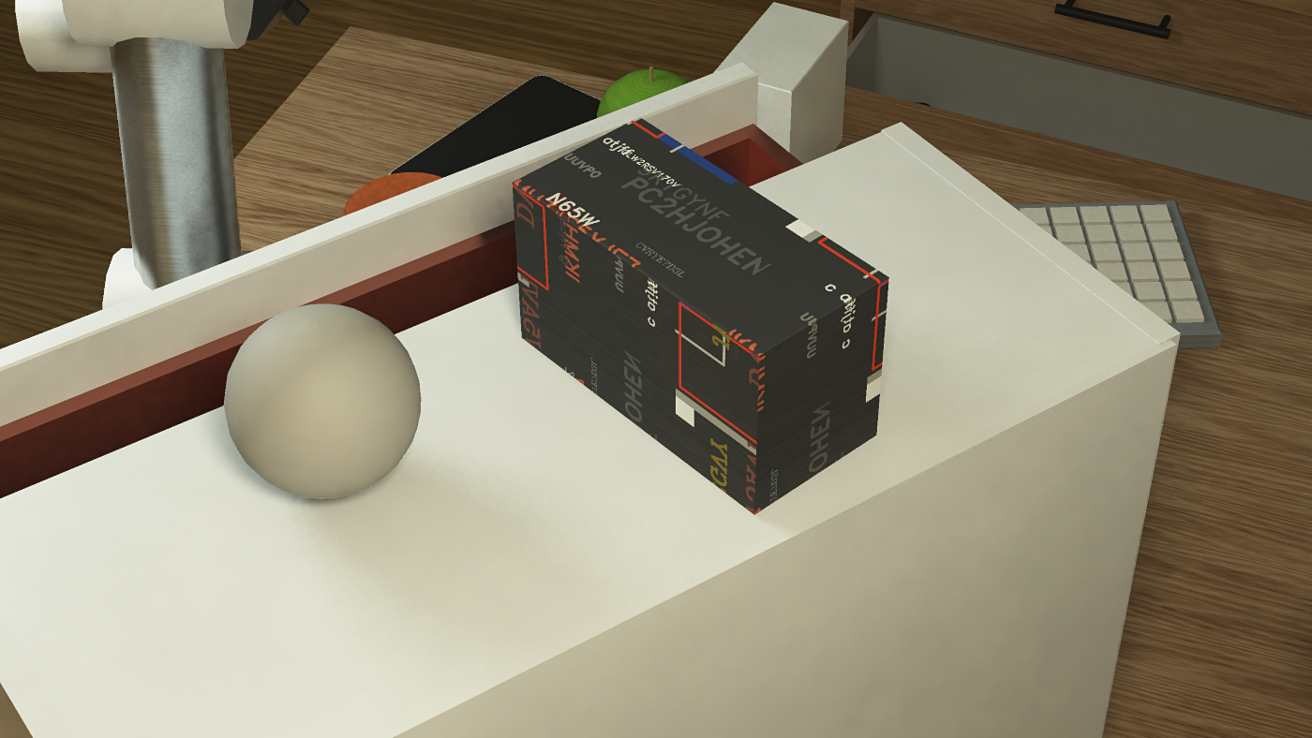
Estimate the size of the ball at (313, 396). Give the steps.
Real size ≈ 6.5 cm
Endpoints: (235, 357), (409, 444)
Size in the image = √((409 - 235)² + (444 - 357)²) = 195 px
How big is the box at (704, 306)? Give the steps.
Real size ≈ 15.4 cm
Endpoints: (529, 173), (874, 436)
Size in the image = √((874 - 529)² + (436 - 173)²) = 434 px
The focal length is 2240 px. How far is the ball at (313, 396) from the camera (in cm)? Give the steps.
Depth = focal length × real size / size in the image = 2240 × 6.5 / 195 = 74.7 cm
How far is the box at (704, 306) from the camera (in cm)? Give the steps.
Depth = focal length × real size / size in the image = 2240 × 15.4 / 434 = 79.5 cm
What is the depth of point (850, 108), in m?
2.422
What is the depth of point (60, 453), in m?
0.880
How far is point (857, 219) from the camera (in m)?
0.896
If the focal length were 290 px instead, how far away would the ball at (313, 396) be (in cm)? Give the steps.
Depth = focal length × real size / size in the image = 290 × 6.5 / 195 = 9.7 cm
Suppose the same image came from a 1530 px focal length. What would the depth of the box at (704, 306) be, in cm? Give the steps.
Depth = focal length × real size / size in the image = 1530 × 15.4 / 434 = 54.3 cm
